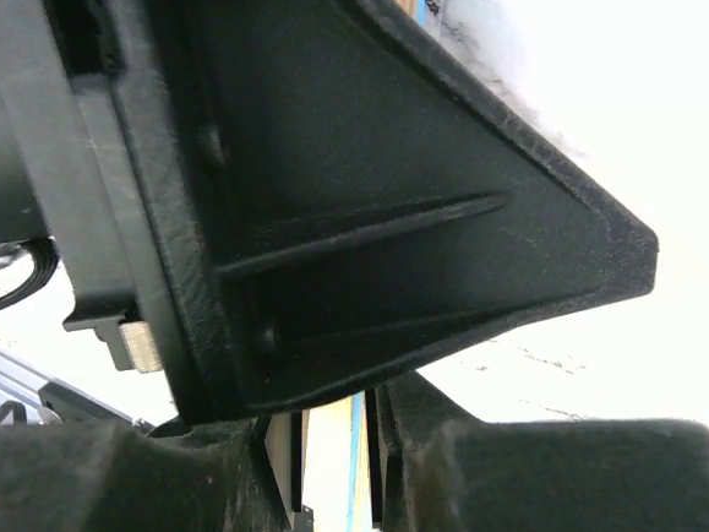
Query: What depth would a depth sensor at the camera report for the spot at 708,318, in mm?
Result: 142 mm
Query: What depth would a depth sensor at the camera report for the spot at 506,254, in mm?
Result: 82 mm
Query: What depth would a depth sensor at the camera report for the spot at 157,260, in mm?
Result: 62 mm
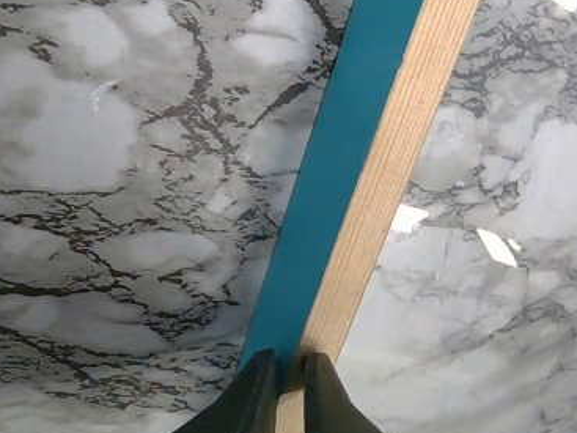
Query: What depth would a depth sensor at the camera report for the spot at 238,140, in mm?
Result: 133 mm
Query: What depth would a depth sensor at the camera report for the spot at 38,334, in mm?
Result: 128 mm
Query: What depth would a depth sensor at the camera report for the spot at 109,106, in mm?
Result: 116 mm
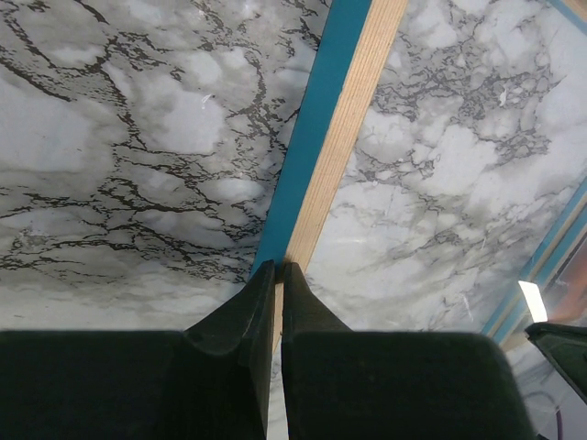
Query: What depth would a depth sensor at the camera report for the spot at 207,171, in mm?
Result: 131 mm
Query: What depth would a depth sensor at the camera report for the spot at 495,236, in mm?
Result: 285 mm
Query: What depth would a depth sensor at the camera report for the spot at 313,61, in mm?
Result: 129 mm
